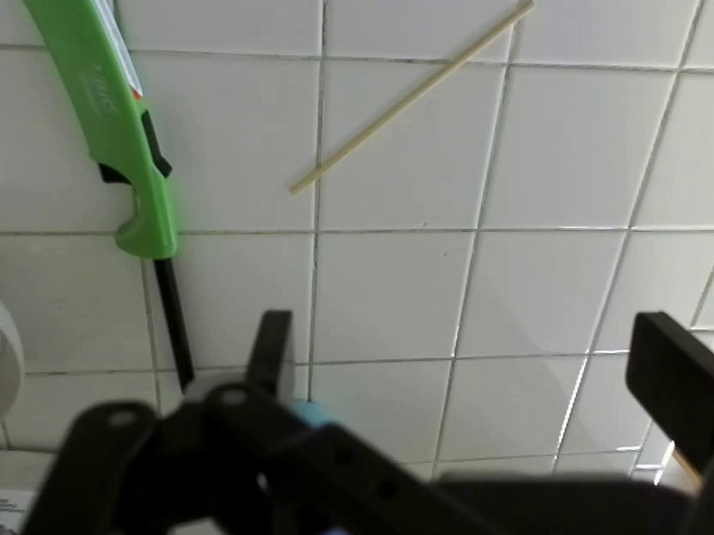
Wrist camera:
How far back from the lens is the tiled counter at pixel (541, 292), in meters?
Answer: 0.472m
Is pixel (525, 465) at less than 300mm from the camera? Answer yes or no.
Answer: no
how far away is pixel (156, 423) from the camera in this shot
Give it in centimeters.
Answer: 10.8cm
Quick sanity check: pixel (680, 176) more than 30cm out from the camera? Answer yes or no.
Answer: yes
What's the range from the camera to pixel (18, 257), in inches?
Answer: 15.7in
